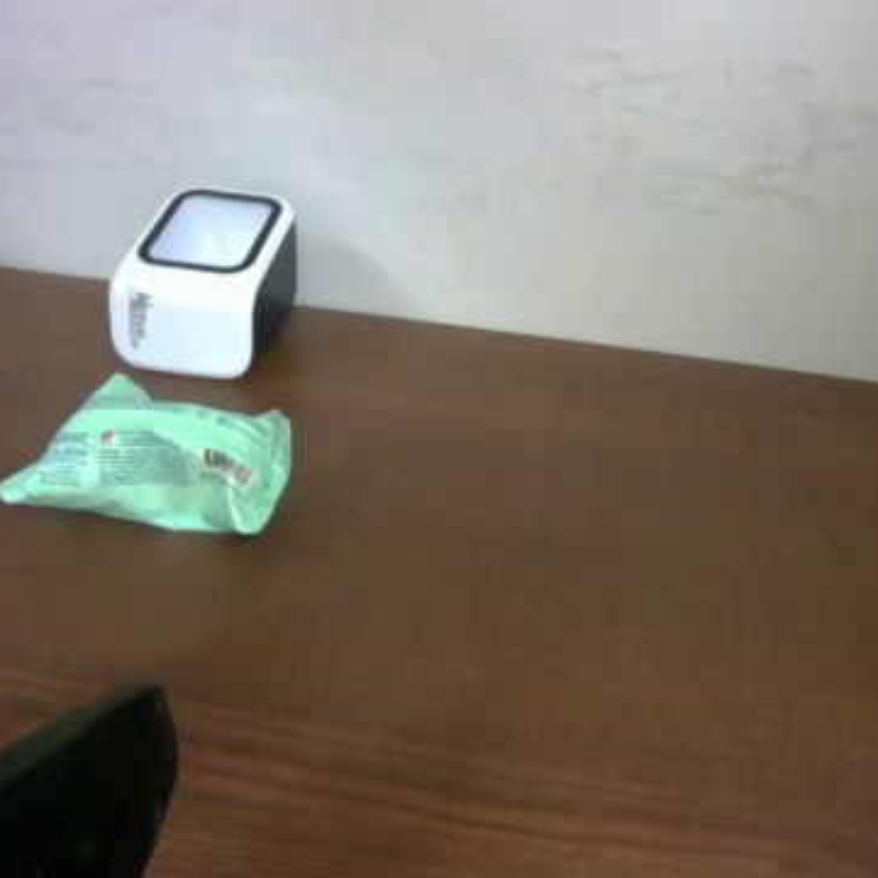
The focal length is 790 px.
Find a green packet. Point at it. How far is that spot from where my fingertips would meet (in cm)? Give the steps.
Where the fingertips would meet: pixel (554, 726), depth ~ 9.5 cm
Green packet: pixel (169, 464), depth ~ 35.3 cm
Forward = object depth - fingertip depth = 35.3 - 9.5 = 25.8 cm
Right of the fingertips ~ -17.3 cm
Down from the fingertips ~ -2.2 cm
Straight-line distance = sqrt(forward**2 + right**2 + down**2) = sqrt(25.8**2 + (-17.3)**2 + (-2.2)**2) = 31.1 cm
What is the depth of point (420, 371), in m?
0.549
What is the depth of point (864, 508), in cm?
46.5
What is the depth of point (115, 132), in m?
0.571
